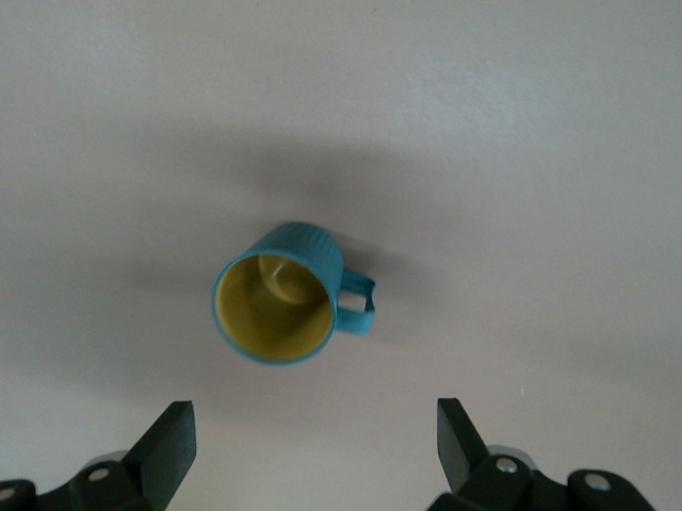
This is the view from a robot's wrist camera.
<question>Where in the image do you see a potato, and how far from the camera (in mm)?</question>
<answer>This image doesn't seem to have a potato in it.</answer>
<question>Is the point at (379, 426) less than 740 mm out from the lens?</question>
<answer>Yes.</answer>
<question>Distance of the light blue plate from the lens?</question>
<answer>I'd need a view that shows the light blue plate, and this one doesn't.</answer>
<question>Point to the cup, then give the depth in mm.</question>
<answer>(279, 309), 350 mm</answer>
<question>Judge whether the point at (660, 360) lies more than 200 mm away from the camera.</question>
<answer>Yes.</answer>
